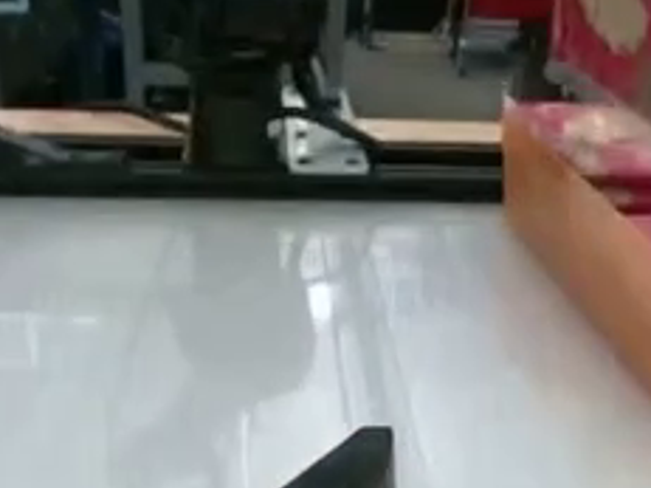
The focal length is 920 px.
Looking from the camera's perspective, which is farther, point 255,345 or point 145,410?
point 255,345

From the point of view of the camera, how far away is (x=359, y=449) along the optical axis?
0.312 ft

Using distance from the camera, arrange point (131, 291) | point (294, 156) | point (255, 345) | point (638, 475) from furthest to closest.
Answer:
point (294, 156), point (131, 291), point (255, 345), point (638, 475)

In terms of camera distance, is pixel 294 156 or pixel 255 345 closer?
pixel 255 345

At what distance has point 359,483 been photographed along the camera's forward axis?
0.085 m

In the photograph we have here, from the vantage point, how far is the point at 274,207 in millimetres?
559

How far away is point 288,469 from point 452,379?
0.093 meters

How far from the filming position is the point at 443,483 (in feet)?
1.078

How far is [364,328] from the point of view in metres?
0.431

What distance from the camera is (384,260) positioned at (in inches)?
19.64

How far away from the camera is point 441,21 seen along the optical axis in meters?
3.997

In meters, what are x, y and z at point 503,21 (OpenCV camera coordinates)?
(0.689, -0.850, 3.478)

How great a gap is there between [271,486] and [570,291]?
0.206m

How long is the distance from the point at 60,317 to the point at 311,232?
0.153 meters

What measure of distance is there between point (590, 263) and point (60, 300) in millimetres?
253

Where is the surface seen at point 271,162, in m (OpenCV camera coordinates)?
(-0.031, -0.050, 0.580)

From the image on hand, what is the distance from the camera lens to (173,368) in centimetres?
39.7

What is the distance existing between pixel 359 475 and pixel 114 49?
2799mm

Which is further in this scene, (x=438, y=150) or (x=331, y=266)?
(x=438, y=150)

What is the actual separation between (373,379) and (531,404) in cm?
6.9

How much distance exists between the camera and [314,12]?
54.8 centimetres

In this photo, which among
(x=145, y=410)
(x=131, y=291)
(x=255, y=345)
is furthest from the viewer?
(x=131, y=291)

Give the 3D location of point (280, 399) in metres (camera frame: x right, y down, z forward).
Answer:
(-0.017, 0.064, 0.377)
